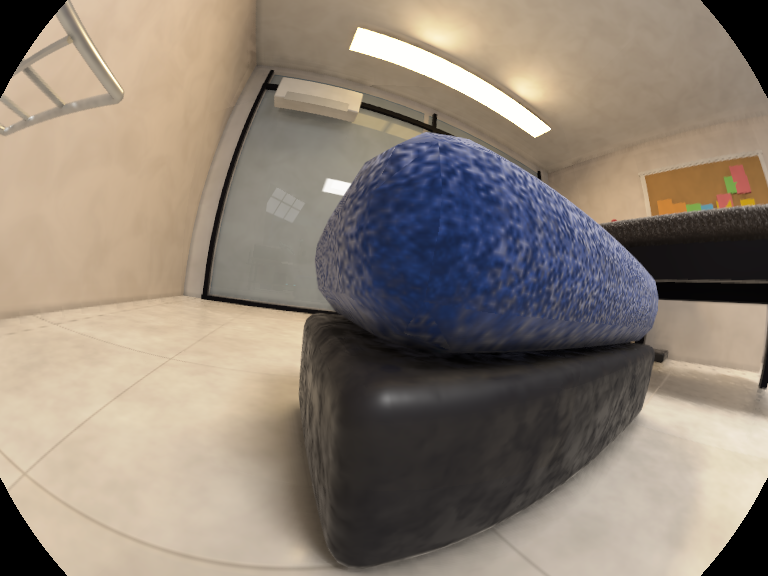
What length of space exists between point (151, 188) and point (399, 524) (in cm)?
209.1

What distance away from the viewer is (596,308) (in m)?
0.24

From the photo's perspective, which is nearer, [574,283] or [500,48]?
[574,283]

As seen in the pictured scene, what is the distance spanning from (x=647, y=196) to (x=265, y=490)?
452.6 centimetres

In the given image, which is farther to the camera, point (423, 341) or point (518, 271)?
point (423, 341)

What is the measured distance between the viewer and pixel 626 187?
2.44 meters

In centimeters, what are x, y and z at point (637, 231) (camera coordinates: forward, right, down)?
(68.8, 106.2, -23.7)

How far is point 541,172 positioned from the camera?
388.7cm

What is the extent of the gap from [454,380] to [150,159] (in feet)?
6.60

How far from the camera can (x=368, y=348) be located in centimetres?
24.6

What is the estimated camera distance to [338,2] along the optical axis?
1.35 meters

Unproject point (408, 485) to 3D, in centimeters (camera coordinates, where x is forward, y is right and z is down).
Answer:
(14.4, 1.7, 13.9)

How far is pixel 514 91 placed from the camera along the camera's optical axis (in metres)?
2.28

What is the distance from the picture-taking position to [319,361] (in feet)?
0.83

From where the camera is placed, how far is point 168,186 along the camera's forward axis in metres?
1.39

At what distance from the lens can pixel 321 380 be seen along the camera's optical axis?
0.717ft

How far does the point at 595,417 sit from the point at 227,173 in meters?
3.03

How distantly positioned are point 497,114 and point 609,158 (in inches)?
81.89

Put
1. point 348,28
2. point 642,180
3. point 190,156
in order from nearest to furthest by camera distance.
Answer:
point 190,156
point 348,28
point 642,180

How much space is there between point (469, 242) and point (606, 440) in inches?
19.81

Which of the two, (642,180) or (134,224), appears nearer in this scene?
(134,224)

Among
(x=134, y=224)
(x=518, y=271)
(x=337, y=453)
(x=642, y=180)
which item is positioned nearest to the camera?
(x=337, y=453)

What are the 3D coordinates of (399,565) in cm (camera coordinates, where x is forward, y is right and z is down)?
(15.2, 1.6, 28.2)
